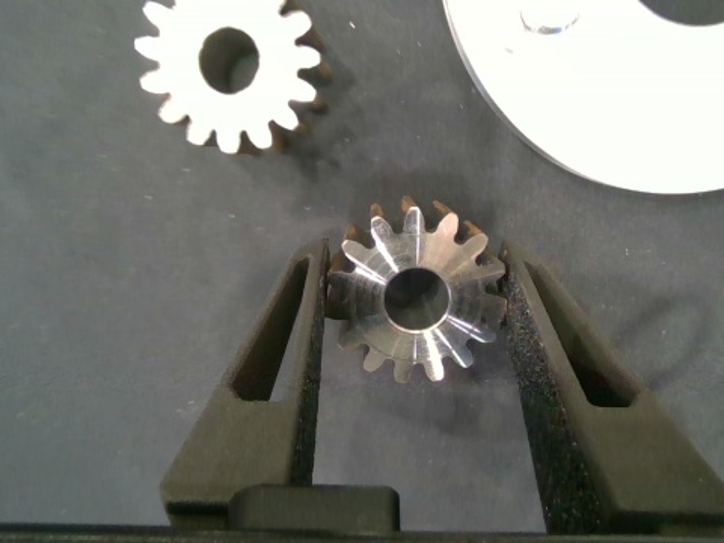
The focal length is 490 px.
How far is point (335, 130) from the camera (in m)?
0.14
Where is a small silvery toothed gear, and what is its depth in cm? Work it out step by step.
Location: (409, 322)
Endpoints: (417, 205), (417, 364)
Size in the image = 364 - 205 = 159 px
Real size ≈ 3.9 cm
Depth = focal length · real size / size in the image = 490 · 3.9 / 159 = 12.0 cm
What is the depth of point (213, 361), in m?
0.16
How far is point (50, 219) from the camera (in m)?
0.15
